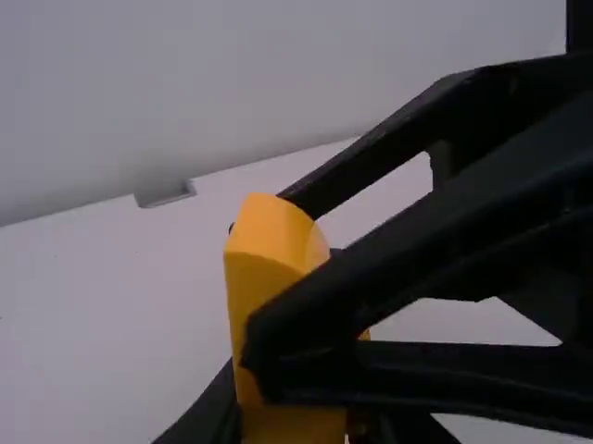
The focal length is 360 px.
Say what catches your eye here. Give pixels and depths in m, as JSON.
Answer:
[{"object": "block", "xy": [270, 278], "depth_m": 0.058}]

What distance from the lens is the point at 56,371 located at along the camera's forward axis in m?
0.272

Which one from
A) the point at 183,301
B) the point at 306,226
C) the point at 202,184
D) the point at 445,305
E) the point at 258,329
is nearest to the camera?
the point at 258,329

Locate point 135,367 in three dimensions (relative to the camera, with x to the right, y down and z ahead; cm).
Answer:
(-13.3, 11.2, 28.3)

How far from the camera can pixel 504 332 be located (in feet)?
1.177

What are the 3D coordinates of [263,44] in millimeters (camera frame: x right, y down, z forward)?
(-47, -210, 417)

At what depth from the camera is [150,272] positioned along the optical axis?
348mm

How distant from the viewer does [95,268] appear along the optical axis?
34.1 centimetres

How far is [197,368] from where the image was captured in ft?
0.950

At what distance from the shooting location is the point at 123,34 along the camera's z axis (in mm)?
332

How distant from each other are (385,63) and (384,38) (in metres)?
0.041

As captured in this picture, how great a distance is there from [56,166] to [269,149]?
0.261 meters

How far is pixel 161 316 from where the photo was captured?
12.46 inches

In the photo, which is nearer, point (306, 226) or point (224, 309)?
point (306, 226)

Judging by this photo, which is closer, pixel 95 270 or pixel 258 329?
pixel 258 329

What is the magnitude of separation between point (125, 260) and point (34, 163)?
5.36 inches

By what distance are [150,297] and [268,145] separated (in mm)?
276

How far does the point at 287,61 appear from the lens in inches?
17.64
